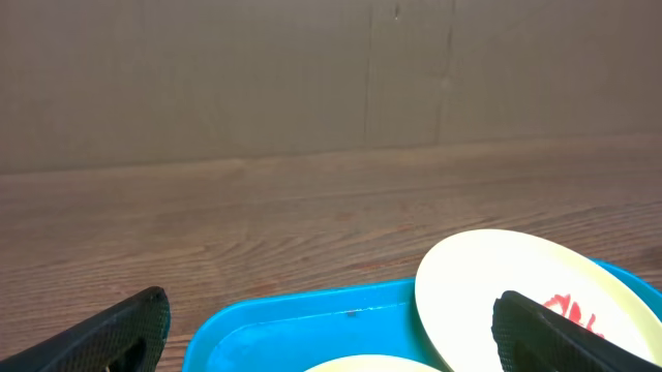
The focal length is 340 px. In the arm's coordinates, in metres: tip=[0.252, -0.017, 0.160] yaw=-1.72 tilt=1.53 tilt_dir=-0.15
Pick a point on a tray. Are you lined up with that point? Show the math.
Tray: at (288, 332)
Spot straight below the gripper: below the picture
Offset right in the picture ~ -0.036 m
Offset up in the picture ~ 0.122 m
Picture right, in the arm's axes = (cos(yaw), sin(yaw)) = (cos(-1.72), sin(-1.72)) = (-0.149, -0.989)
Picture up, in the arm's axes = (-sin(yaw), cos(yaw)) = (0.989, -0.149)
Move = offset right * picture right + offset up * picture up = -0.036 * (-0.149, -0.989) + 0.122 * (0.989, -0.149) = (0.126, 0.017) m
New position = tip + move = (0.252, -0.017) + (0.126, 0.017) = (0.378, 0.000) m
Length of the move = sqrt(0.126**2 + 0.017**2) = 0.127 m
Lined up (within 0.02 m)? 0.127 >= 0.02, so no
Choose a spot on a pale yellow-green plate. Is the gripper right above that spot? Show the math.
Pale yellow-green plate: at (483, 262)
Spot straight below the gripper: below the picture
Offset right in the picture ~ 0.148 m
Offset up in the picture ~ 0.183 m
Picture right, in the arm's axes = (cos(yaw), sin(yaw)) = (cos(-1.72), sin(-1.72)) = (-0.149, -0.989)
Picture up, in the arm's axes = (-sin(yaw), cos(yaw)) = (0.989, -0.149)
Move = offset right * picture right + offset up * picture up = 0.148 * (-0.149, -0.989) + 0.183 * (0.989, -0.149) = (0.159, -0.174) m
New position = tip + move = (0.252, -0.017) + (0.159, -0.174) = (0.411, -0.191) m
Length of the move = sqrt(0.159**2 + (-0.174)**2) = 0.236 m
Lined up (within 0.02 m)? 0.236 >= 0.02, so no
